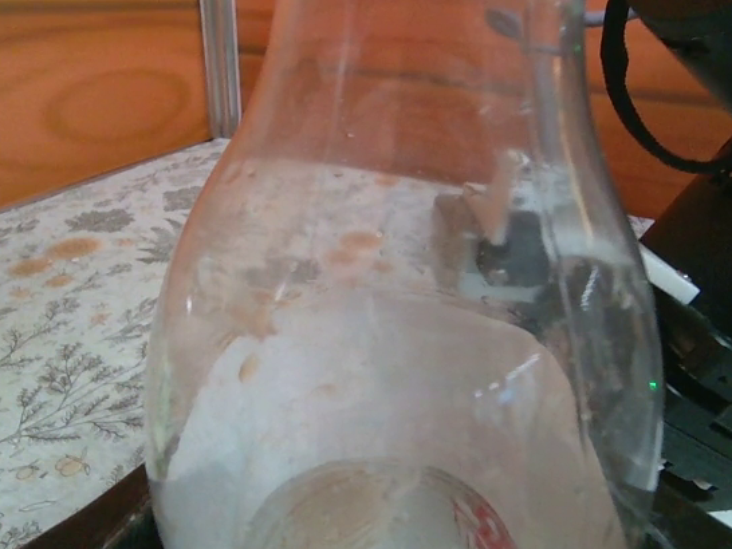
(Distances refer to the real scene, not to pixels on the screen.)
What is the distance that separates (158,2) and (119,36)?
7.9 cm

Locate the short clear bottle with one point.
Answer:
(404,342)

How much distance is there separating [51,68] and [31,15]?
5.5 cm

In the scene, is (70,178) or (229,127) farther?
(229,127)

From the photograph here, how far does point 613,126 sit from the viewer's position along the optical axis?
586 mm

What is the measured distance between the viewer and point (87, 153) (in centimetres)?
64.2

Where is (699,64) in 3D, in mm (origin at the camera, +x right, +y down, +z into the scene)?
(84, -53, 127)

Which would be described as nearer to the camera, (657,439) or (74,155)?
(657,439)

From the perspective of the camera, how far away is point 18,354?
329 mm

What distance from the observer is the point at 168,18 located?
691 mm

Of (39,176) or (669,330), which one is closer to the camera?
(669,330)

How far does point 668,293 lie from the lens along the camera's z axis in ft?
0.533

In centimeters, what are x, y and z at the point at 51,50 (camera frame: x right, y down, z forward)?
(-34.4, -24.6, 56.8)

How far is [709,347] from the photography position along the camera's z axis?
5.57 inches

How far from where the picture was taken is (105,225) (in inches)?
19.56

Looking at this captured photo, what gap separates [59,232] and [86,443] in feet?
0.922

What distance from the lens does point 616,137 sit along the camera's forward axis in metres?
0.590

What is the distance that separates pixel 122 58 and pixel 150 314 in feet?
1.419
